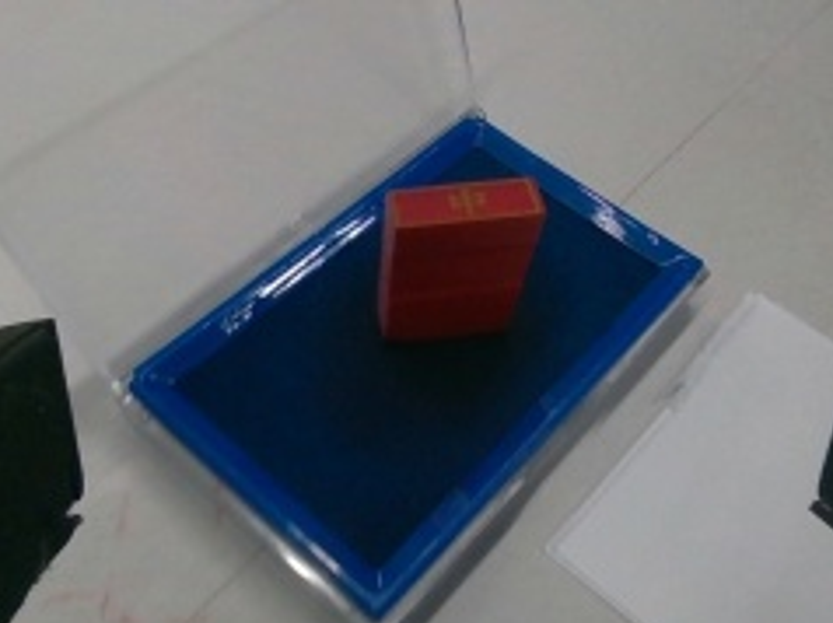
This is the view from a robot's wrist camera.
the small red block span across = 0.033 metres
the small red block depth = 0.164 metres
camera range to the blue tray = 0.175 metres
